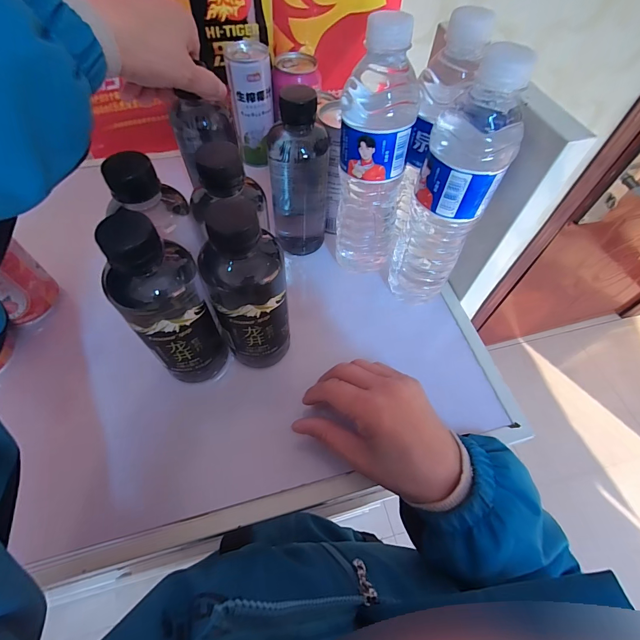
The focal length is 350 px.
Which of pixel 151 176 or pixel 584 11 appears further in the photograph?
pixel 584 11

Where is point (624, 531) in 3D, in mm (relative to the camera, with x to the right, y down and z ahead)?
(1177, 818, 1351)

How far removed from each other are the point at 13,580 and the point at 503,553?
10.88 inches

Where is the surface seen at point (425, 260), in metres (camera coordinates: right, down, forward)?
(0.103, -0.058, 0.339)

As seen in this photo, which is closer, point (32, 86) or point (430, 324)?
point (32, 86)

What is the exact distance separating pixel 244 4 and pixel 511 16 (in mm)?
394

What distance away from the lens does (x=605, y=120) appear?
0.725 metres

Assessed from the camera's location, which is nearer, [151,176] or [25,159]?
[25,159]

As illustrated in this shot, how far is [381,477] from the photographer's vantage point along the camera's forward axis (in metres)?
0.246

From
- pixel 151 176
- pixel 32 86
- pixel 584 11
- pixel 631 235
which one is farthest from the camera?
pixel 631 235

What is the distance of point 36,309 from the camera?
343mm

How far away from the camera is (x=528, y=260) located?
43.60 inches

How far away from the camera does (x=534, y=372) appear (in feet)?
5.356

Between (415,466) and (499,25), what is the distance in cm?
65.3

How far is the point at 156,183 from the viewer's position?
0.813ft

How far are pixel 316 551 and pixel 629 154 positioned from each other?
1094 millimetres

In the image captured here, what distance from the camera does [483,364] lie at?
345 mm

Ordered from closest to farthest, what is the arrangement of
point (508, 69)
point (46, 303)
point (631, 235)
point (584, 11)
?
1. point (508, 69)
2. point (46, 303)
3. point (584, 11)
4. point (631, 235)

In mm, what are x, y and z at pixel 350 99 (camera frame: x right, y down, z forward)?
(23, -169, 267)

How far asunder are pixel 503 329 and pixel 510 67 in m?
1.741

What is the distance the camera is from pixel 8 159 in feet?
0.559

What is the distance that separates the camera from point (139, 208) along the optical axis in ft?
0.811

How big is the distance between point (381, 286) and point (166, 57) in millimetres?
276
